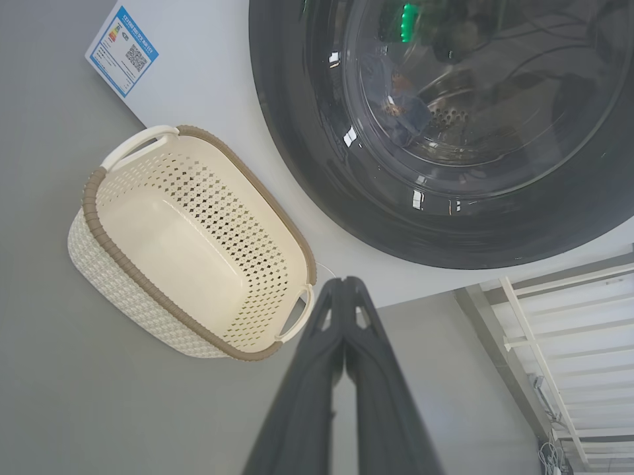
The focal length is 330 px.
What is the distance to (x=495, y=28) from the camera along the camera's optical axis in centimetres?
29.4

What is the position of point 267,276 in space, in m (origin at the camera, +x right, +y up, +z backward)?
(-0.079, -0.063, -0.540)

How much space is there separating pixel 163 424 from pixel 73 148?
1.199 feet

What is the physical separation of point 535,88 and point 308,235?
35.9 cm

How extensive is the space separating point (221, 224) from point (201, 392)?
243 millimetres

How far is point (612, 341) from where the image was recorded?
1285 mm

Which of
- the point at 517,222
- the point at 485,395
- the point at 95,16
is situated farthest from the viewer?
the point at 485,395

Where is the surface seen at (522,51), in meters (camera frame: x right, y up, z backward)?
(0.209, 0.191, -0.295)

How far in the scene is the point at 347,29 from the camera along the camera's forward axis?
13.26 inches

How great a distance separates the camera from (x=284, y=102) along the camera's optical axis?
36.0cm

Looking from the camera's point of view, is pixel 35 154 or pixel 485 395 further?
pixel 485 395

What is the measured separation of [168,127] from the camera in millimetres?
378

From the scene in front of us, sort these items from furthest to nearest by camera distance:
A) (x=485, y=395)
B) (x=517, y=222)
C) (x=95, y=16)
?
(x=485, y=395)
(x=95, y=16)
(x=517, y=222)

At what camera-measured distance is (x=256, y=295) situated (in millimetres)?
533

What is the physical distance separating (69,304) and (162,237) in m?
0.142

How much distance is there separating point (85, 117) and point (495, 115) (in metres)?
0.531

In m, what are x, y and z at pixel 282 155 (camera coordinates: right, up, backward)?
(-0.042, 0.103, -0.406)

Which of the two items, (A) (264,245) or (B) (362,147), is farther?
(A) (264,245)

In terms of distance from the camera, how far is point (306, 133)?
1.229 ft

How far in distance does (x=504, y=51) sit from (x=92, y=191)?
0.420 meters

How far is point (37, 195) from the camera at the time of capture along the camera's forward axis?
38.7 centimetres

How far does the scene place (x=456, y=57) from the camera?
1.062ft

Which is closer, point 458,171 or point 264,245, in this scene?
point 458,171
